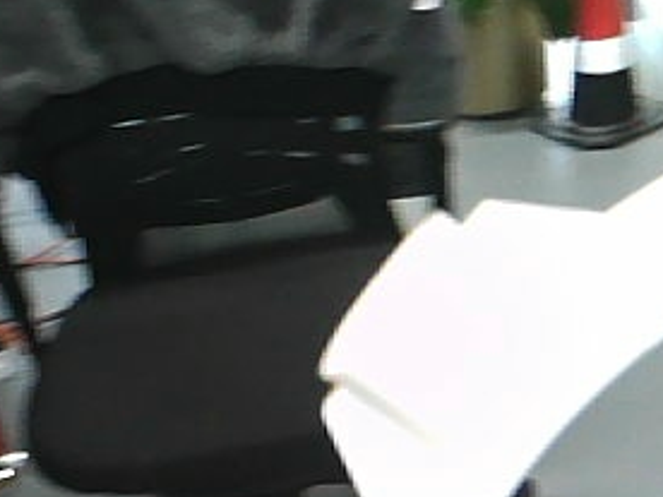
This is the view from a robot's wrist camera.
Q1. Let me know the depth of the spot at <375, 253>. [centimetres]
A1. About 155.3 centimetres from the camera.

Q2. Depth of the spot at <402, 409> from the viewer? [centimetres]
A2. Around 11.4 centimetres.

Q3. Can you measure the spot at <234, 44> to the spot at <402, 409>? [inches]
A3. Roughly 56.3 inches in a straight line.

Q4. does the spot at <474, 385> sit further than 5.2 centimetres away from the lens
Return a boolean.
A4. true

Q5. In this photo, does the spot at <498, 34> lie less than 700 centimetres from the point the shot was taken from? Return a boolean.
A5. true

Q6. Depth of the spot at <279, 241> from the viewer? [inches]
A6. Approximately 65.2 inches.

